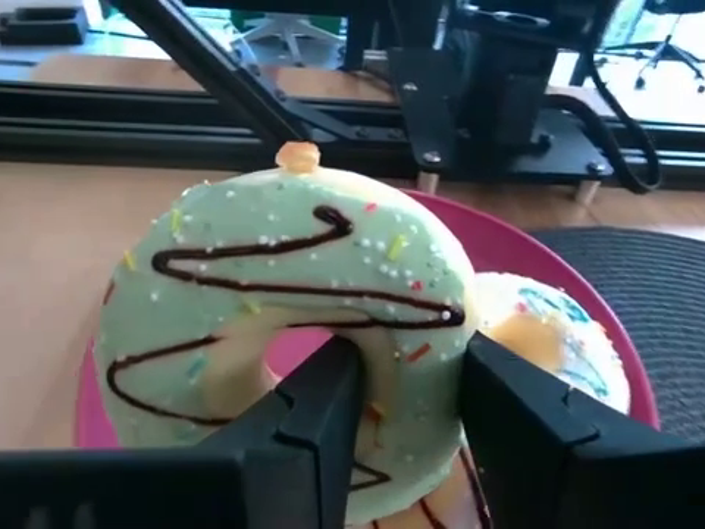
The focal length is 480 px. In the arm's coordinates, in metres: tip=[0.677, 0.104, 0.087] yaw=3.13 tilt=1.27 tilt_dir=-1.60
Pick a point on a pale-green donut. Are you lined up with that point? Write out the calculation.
Pale-green donut: at (285, 316)
Where the gripper would land if lowered vertically: (412, 347)
Error right in the picture ≈ -0.027 m
Error up in the picture ≈ -0.006 m, after correcting for the viewing angle (in raw pixels, the point is above the landing spot)
Picture right, in the arm's axes = (cos(yaw), sin(yaw)) = (cos(3.13), sin(3.13)) = (-1.000, 0.012)
Picture up, in the arm's axes = (-sin(yaw), cos(yaw)) = (-0.012, -1.000)
Move = error right · picture right + error up · picture up = -0.027 · (-1.000, 0.012) + (-0.006) · (-0.012, -1.000) = (0.027, 0.006) m
Goal = tip + move = (0.677, 0.104) + (0.027, 0.006) = (0.704, 0.110) m
Length of the move = √(0.027² + 0.006²) = 0.028 m
Lined up (within 0.02 m)? 0.028 ≥ 0.02, so no
